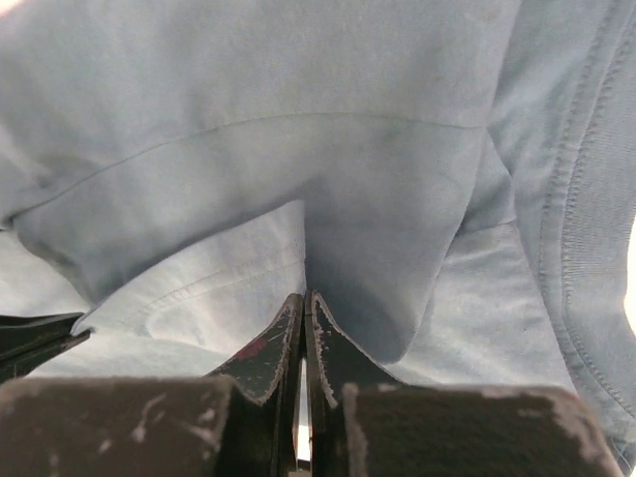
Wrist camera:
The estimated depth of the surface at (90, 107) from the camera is 7 inches.
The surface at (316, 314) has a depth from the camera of 5 inches.
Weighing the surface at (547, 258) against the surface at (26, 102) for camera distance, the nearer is the surface at (547, 258).
